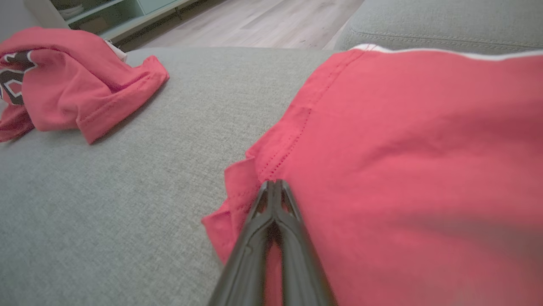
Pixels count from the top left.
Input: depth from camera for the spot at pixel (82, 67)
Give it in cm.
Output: 18.7 cm.
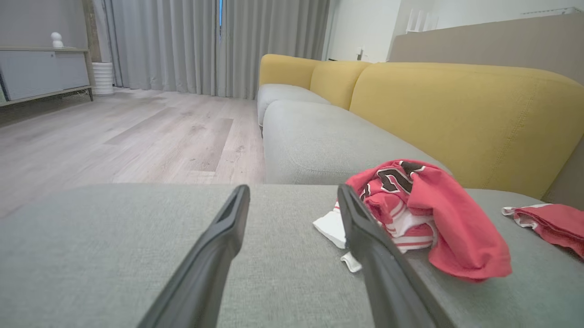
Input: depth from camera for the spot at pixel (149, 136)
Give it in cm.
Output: 153.2 cm.
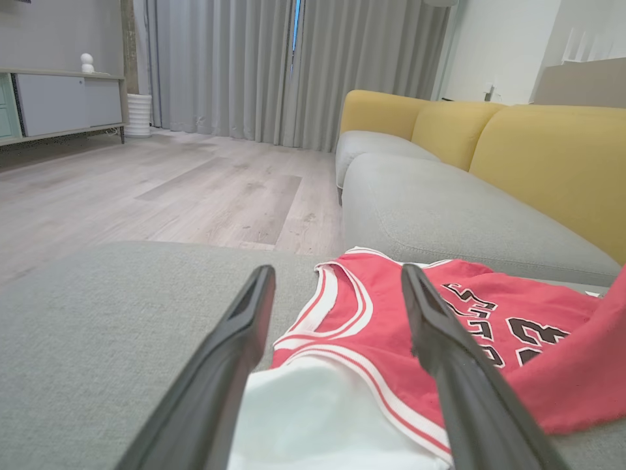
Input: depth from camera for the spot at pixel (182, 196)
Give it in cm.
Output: 166.9 cm.
